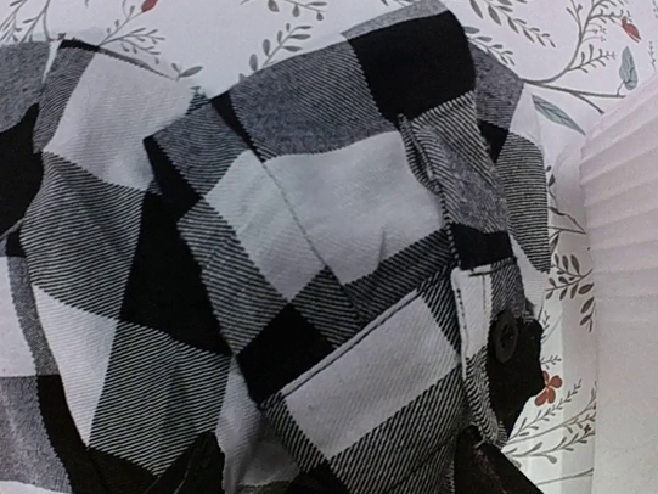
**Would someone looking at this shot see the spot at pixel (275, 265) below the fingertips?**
No.

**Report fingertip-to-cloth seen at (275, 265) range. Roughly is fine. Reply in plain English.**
It measures 50 millimetres.

